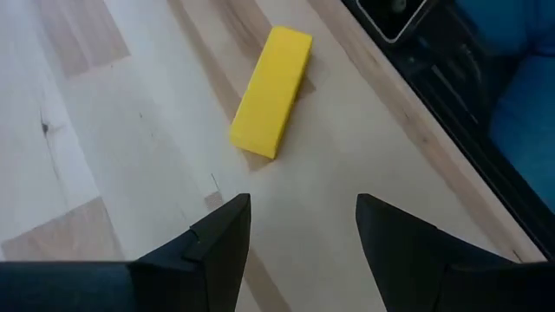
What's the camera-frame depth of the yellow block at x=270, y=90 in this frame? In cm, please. 15.0
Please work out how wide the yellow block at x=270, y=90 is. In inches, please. 1.1
